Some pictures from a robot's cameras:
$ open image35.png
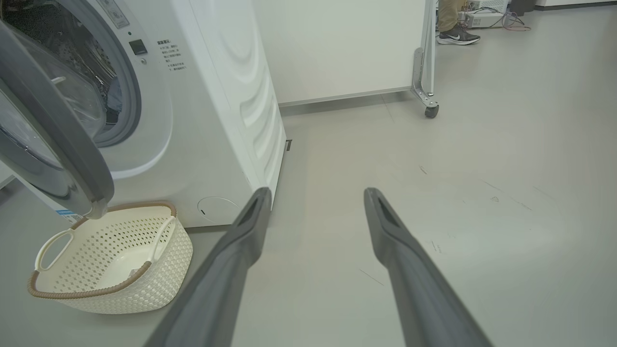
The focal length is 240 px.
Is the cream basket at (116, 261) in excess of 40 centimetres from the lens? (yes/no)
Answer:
Yes.
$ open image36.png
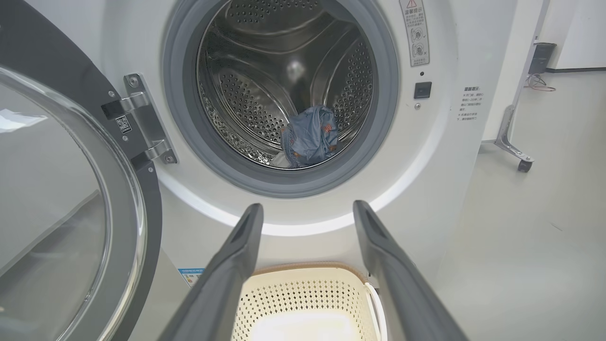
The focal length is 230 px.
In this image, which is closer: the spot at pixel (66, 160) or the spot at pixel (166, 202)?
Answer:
The spot at pixel (66, 160).
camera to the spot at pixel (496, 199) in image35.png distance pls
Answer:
61.6 centimetres.
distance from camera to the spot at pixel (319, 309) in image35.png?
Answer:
48.6 centimetres.
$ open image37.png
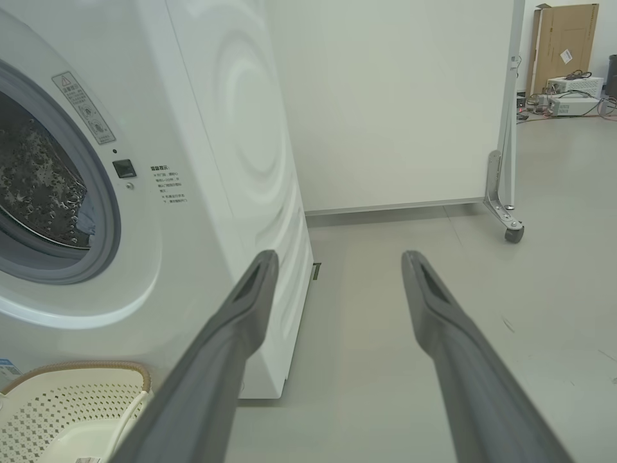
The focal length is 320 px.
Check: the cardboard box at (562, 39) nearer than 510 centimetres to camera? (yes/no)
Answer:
Yes.
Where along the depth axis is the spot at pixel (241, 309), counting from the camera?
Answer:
8.4 centimetres.
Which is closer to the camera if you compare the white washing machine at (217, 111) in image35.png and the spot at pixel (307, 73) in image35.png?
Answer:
The white washing machine at (217, 111) in image35.png.
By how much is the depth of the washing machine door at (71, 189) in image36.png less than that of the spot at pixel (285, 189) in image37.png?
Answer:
49.5 centimetres.
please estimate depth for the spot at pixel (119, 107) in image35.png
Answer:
52.3 centimetres.
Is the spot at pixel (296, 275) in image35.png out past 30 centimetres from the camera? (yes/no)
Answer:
Yes.
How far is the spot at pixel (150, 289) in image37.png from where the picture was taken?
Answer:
46.2 centimetres.
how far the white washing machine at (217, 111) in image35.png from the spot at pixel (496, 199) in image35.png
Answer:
71.6 centimetres.
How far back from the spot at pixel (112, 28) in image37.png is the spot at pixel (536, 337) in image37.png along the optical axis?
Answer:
31.1 centimetres.
